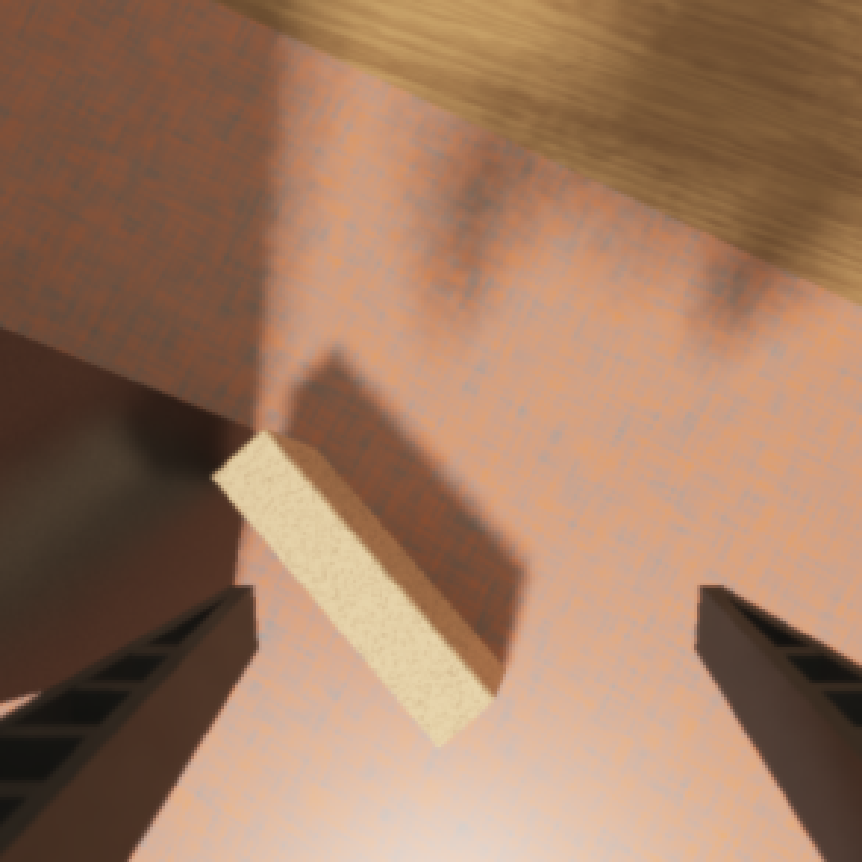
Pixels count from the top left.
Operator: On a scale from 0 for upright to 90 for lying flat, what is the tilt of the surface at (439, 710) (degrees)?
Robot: 90
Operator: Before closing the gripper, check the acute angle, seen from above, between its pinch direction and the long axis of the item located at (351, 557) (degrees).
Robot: 49
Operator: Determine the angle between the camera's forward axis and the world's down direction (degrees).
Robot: 13
